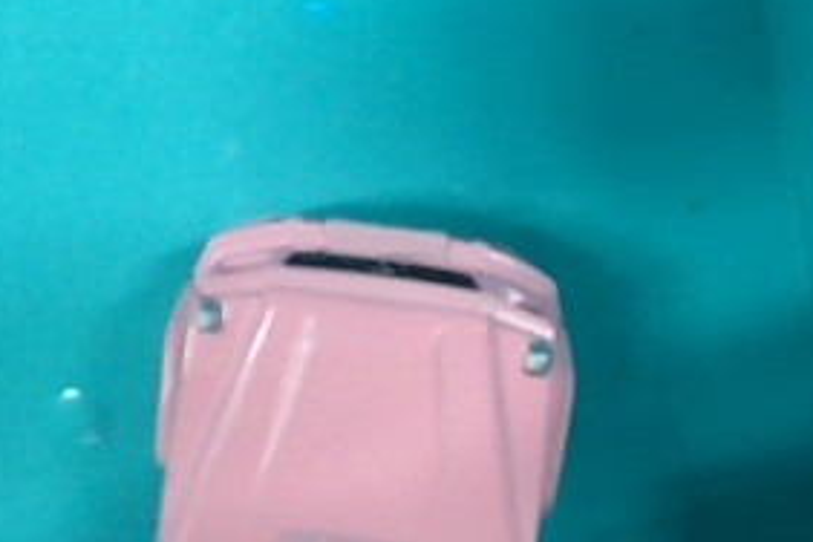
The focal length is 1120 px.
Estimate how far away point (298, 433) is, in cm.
13.8
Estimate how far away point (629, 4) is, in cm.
14.9
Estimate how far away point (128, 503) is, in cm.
17.0
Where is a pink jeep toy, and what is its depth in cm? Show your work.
Location: (367, 405)
Edges: (159, 461), (548, 505)
Size in the image = √((548 - 159)² + (505 - 461)²) = 391 px
True size ≈ 4.8 cm
Distance = focal length · true size / size in the image = 1120 · 4.8 / 391 = 13.7 cm
